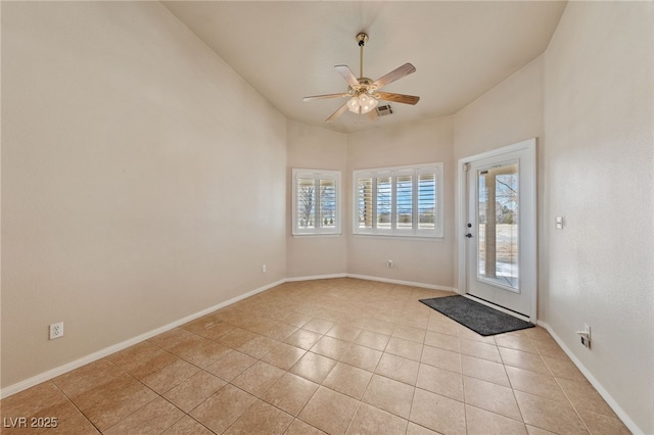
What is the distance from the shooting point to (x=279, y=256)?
4.39 meters

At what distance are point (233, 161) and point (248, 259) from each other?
1474 mm

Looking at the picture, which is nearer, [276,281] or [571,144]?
[571,144]

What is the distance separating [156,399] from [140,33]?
310 centimetres

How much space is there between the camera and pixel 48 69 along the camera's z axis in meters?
1.74

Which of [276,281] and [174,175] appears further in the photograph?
[276,281]

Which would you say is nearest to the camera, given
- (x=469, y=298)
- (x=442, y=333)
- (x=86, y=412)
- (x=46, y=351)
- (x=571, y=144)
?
(x=86, y=412)

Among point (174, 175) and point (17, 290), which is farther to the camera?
point (174, 175)

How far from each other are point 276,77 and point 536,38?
2.95m

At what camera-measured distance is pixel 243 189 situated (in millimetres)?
3553

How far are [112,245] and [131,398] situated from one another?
123 centimetres

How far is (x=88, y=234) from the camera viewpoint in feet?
6.43

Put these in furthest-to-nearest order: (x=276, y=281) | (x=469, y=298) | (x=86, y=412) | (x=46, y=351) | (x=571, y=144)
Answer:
(x=276, y=281) → (x=469, y=298) → (x=571, y=144) → (x=46, y=351) → (x=86, y=412)

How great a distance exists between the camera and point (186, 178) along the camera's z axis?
2.73 meters

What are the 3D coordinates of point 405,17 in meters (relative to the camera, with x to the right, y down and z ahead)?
(0.72, -1.85, 2.21)

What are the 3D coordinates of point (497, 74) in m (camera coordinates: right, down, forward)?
(2.15, -1.81, 3.01)

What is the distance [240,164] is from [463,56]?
3.10 meters

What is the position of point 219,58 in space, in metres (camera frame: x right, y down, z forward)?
(-1.39, -2.05, 3.09)

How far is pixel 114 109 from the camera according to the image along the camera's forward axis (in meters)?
2.10

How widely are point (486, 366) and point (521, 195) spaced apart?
2.05 m

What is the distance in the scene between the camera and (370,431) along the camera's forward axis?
1384mm

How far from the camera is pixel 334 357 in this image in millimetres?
2115

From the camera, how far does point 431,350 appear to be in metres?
2.25
